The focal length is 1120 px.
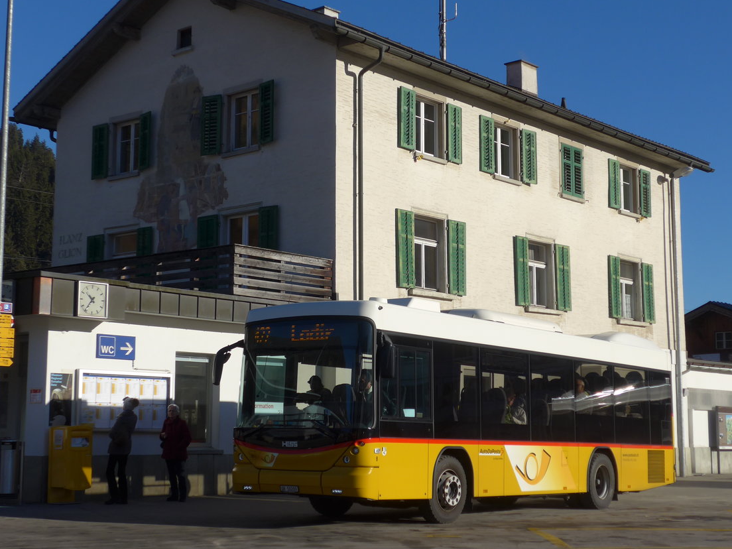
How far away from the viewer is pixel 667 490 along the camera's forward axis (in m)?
23.1

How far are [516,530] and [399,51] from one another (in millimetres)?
12271

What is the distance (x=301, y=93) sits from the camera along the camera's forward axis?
22.9 meters

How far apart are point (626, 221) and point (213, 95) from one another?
40.1 ft

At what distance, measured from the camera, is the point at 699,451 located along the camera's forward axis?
103ft

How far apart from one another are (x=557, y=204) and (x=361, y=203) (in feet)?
24.3

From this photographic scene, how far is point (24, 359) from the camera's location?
19.2 m

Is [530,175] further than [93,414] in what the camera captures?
Yes

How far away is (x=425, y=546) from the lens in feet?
37.6

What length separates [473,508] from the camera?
17.2 metres

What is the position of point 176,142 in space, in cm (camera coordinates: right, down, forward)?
(-425, -297, 2513)

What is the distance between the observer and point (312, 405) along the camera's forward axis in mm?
13396

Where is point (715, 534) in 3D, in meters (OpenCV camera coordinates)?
(4.07, 3.03, 13.01)

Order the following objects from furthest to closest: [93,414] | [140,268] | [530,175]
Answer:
1. [530,175]
2. [140,268]
3. [93,414]

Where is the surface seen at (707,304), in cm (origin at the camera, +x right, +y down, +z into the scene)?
(1566, 135, 5117)

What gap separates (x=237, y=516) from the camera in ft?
49.2

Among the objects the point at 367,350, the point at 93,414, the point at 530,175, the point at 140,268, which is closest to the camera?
the point at 367,350

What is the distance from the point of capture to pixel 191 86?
82.5ft

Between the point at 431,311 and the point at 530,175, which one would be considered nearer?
the point at 431,311

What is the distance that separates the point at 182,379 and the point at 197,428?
3.20ft

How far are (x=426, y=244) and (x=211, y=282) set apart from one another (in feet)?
18.6

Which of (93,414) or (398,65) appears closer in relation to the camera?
(93,414)

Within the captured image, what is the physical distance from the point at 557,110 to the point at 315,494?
53.7ft
